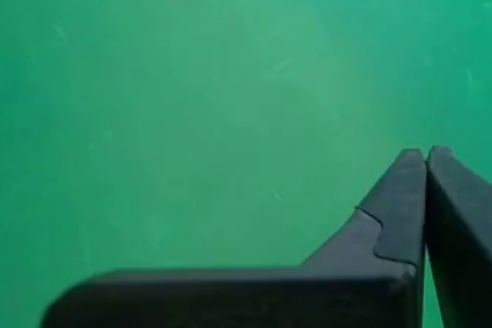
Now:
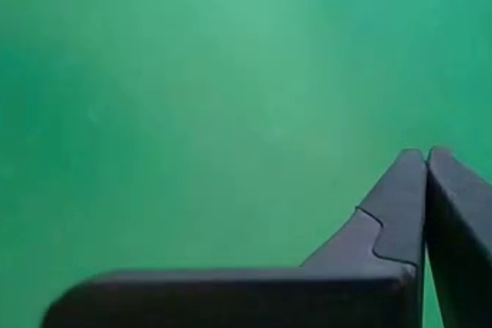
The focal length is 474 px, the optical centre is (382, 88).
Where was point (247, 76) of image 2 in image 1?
[238, 8]
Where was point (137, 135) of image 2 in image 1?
[112, 68]
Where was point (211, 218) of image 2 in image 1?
[191, 167]
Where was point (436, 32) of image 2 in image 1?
out of view
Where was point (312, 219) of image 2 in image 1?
[303, 177]
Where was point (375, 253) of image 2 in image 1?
on the gripper
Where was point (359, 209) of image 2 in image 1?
on the gripper
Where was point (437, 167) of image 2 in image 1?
on the gripper
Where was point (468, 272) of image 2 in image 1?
on the gripper
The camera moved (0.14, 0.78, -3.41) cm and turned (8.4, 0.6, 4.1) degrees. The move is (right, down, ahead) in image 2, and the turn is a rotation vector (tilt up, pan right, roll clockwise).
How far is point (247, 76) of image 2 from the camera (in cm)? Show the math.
Same point in image 1: (238, 8)
Lens distortion: small
Corrected for the turn = (238, 8) rotated by (-8.4, -0.6, -4.1) degrees = (232, 89)
Disparity in x = 232 - 247 = -15 px
Pixels from centre = 232 - 382 = -150 px
Depth = (focal length × move right - pixels from centre × move ahead) / disparity = (474 × 0.14 - (-150) × (-3.41)) / (-15) = (66.36 - 511.5) / (-15) = -445.14 / (-15) = 29.7 cm
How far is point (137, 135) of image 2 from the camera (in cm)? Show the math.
Same point in image 1: (112, 68)
Lens distortion: small
Corrected for the turn = (112, 68) rotated by (-8.4, -0.6, -4.1) degrees = (105, 158)
Disparity in x = 105 - 137 = -32 px
Pixels from centre = 105 - 382 = -277 px
Depth = (focal length × move right - pixels from centre × move ahead) / disparity = (474 × 0.14 - (-277) × (-3.41)) / (-32) = (66.36 - 944.57) / (-32) = -878.21 / (-32) = 27.4 cm
